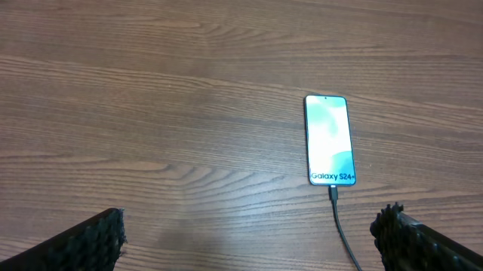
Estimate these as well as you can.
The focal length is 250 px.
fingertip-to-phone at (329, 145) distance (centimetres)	34
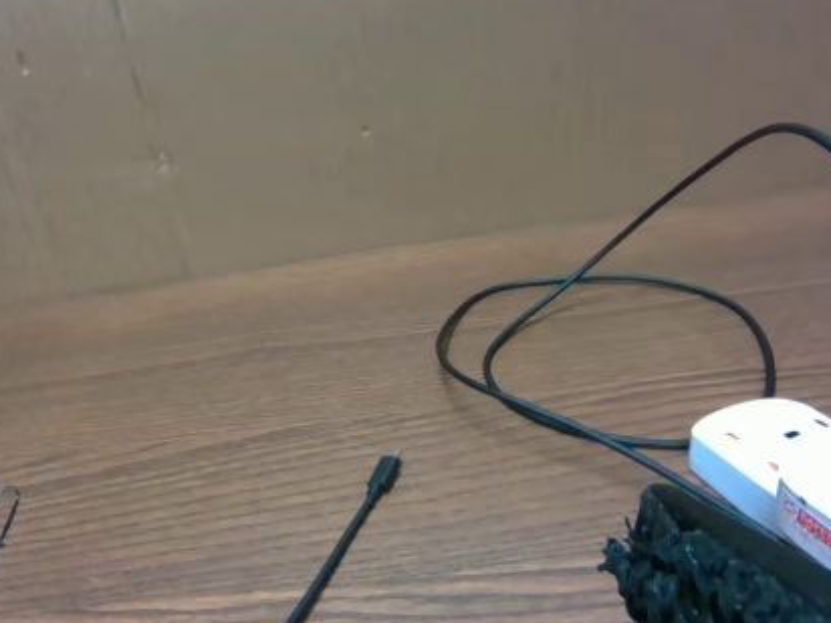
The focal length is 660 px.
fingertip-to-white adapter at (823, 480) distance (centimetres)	25
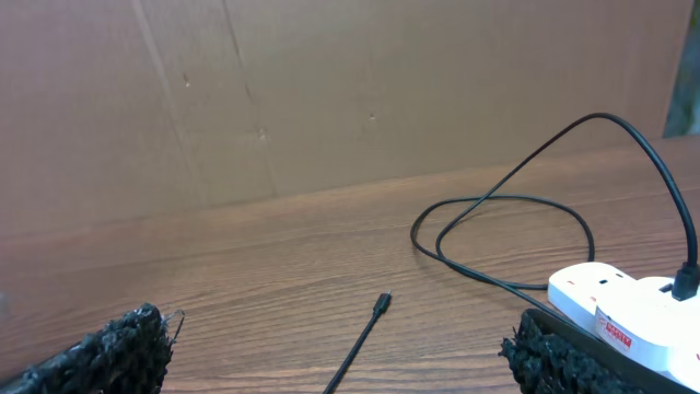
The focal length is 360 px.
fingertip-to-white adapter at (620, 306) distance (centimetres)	25
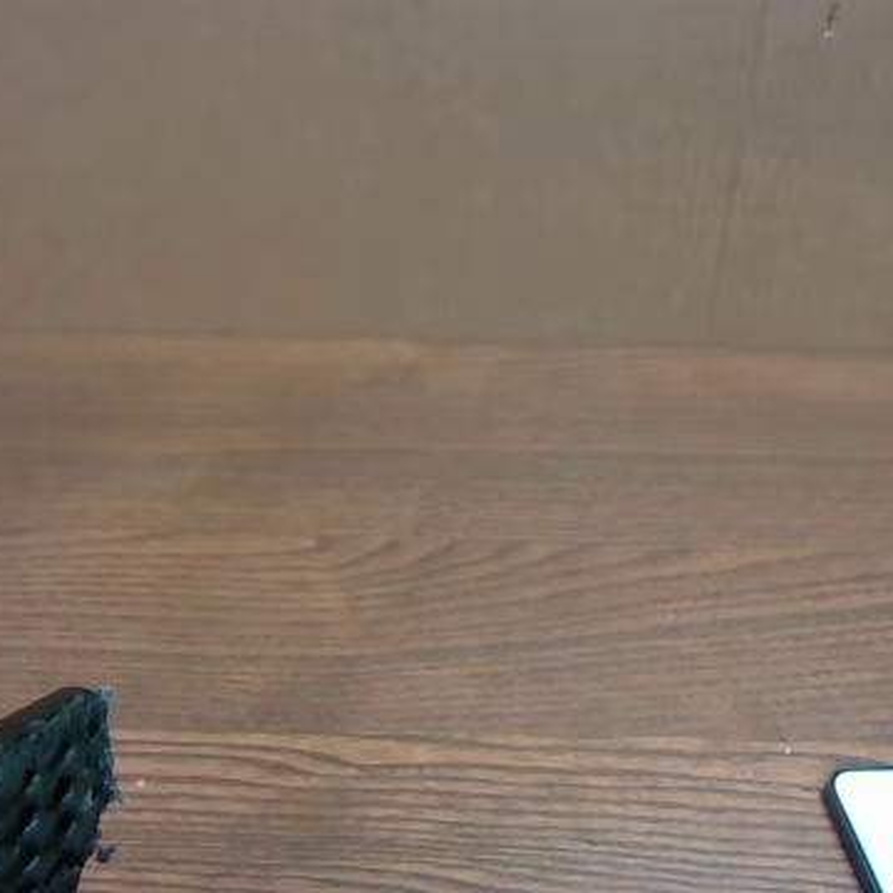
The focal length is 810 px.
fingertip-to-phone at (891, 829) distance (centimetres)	23
